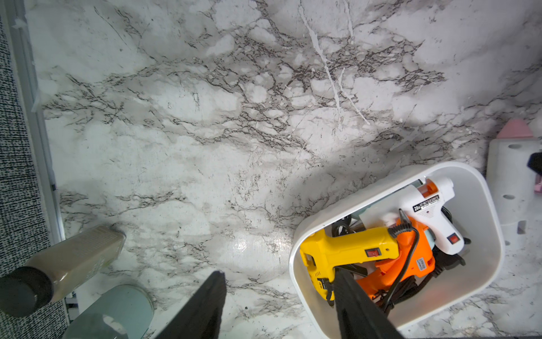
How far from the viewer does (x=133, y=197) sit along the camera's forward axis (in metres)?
0.270

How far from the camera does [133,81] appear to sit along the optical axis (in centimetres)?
24.7

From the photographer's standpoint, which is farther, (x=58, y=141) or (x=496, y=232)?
(x=58, y=141)

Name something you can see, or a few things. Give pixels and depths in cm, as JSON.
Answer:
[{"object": "brown bottle", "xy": [74, 257], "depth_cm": 21.3}, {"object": "white storage box", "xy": [291, 262], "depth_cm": 22.1}]

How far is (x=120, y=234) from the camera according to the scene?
27.0 cm

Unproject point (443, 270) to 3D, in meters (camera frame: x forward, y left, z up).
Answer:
(0.252, -0.221, -0.122)

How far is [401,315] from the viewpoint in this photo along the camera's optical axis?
9.47 inches

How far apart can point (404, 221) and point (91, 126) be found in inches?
15.94

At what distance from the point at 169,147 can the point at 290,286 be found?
263 mm

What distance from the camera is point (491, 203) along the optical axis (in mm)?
217

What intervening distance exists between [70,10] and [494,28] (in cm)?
53.3

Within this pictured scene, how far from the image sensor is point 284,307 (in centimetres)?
30.0

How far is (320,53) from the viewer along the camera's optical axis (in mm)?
244

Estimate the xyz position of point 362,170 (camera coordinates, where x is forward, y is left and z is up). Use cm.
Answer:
(26.8, -12.0, 0.3)

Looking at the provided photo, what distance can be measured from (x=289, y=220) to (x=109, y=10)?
342mm

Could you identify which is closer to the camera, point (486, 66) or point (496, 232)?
point (496, 232)

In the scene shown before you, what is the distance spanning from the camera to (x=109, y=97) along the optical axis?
0.817 feet
